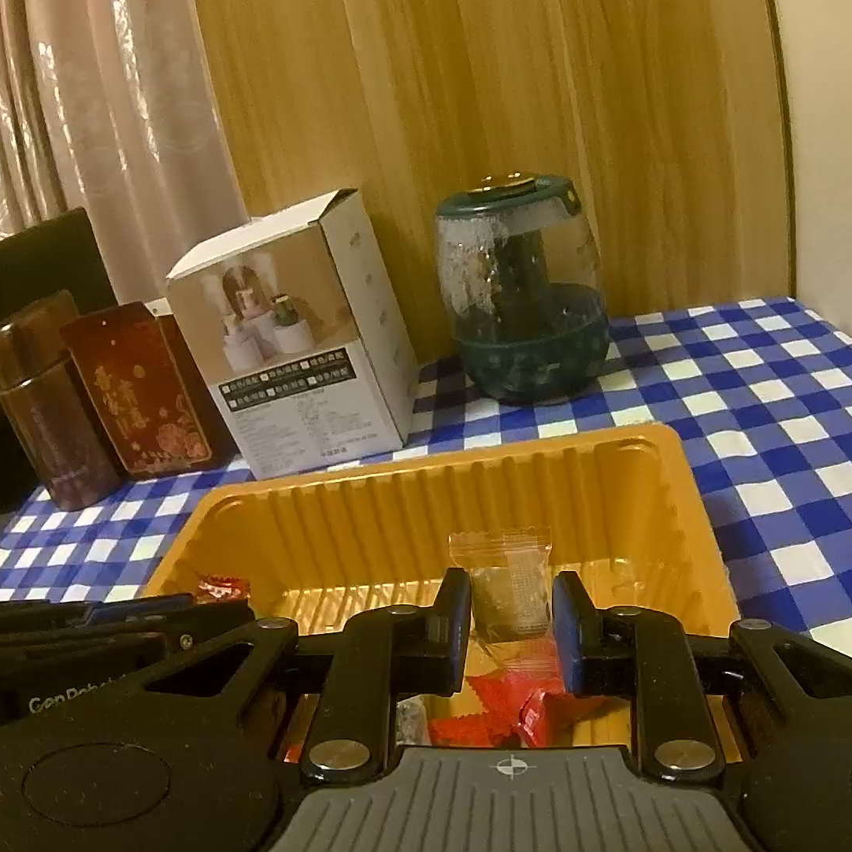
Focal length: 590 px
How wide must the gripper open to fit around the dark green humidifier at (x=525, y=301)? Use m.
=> Approximately 0.113 meters
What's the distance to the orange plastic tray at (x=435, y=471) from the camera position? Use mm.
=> Approximately 296 millimeters
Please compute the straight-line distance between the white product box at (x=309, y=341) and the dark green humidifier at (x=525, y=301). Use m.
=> Approximately 0.152 meters
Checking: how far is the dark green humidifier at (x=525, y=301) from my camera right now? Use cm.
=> Approximately 39.7 centimeters
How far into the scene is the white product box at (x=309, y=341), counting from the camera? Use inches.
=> Approximately 15.2 inches
